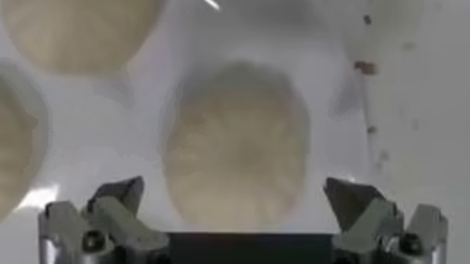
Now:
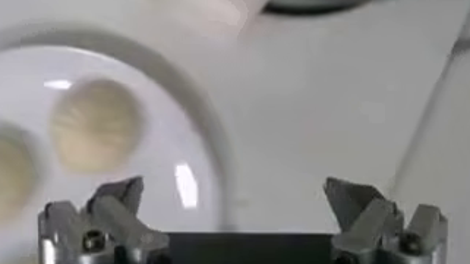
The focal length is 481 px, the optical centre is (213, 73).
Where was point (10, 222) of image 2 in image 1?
out of view
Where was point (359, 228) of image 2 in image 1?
on the gripper
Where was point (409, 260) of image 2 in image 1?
on the gripper
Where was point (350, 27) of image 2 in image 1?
out of view
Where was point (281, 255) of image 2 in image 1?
on the gripper
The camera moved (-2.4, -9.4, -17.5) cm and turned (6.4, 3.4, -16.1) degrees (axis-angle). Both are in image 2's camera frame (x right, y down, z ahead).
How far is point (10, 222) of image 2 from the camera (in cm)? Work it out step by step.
Match in image 1: out of view, so can't triangulate
Estimated depth ≈ 39.9 cm
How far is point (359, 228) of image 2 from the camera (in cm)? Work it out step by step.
Match in image 1: it moves with the camera, so can't triangulate
Estimated depth ≈ 16.2 cm
